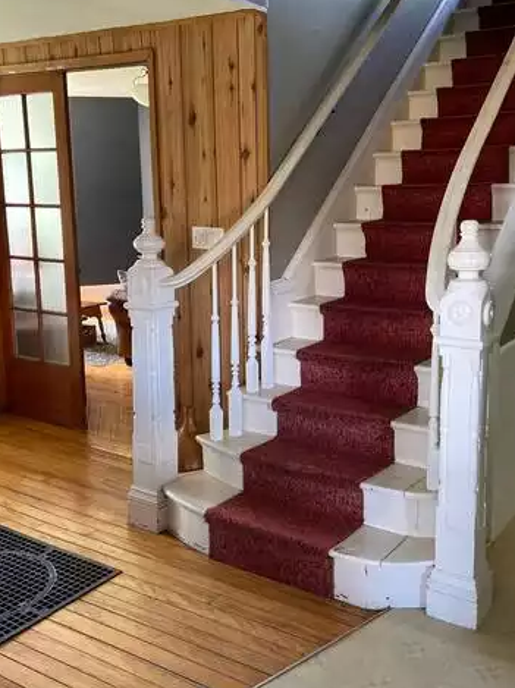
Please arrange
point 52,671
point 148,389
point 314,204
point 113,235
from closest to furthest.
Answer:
point 52,671, point 148,389, point 314,204, point 113,235

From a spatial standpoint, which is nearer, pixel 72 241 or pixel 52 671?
pixel 52 671

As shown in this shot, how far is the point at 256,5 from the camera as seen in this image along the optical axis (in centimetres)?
334

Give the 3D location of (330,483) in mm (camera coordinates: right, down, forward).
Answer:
(282, 535, 3107)

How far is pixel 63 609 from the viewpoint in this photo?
2.86 meters

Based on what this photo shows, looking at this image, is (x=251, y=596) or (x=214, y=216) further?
(x=214, y=216)

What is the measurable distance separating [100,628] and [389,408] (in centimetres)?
141

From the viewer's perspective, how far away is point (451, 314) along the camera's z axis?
2.51m

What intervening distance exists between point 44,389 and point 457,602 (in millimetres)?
3094

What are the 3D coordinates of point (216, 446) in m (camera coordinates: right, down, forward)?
(-0.18, 0.44, 3.47)

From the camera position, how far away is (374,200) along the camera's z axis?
166 inches

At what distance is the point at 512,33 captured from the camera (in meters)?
4.67

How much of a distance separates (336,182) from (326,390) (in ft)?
4.03

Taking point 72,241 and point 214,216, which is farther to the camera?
point 72,241

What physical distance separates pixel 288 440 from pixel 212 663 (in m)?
1.13

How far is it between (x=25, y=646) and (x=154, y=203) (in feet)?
7.01

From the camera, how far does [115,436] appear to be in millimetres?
4678

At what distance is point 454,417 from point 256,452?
1.02 m

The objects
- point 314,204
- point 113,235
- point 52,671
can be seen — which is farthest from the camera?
point 113,235

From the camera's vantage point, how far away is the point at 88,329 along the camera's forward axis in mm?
7167

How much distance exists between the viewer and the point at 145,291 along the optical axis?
3.28 metres

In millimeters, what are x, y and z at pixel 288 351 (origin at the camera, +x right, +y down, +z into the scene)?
(139, 33, 3648)

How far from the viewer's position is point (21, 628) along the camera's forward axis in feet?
9.00
